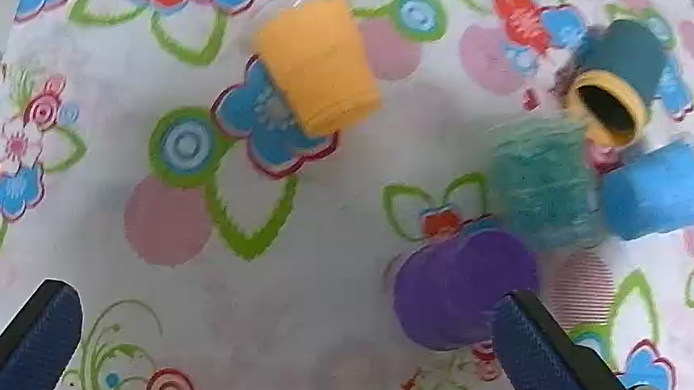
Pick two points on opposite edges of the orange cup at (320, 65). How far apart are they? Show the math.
Actual span ≈ 5.9 cm
Edges: (277, 85), (363, 46)
Span in the image = √((363 - 277)² + (85 - 46)²) = 94 px
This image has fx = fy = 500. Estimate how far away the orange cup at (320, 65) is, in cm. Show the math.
Distance from the camera = focal length · actual span / span in the image = 500 · 5.9 / 94 = 31.4 cm
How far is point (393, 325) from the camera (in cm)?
28.6
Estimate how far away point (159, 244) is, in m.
0.300
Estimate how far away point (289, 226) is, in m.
0.309
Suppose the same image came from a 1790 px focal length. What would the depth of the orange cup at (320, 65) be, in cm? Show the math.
Distance from the camera = focal length · actual span / span in the image = 1790 · 5.9 / 94 = 112.4 cm
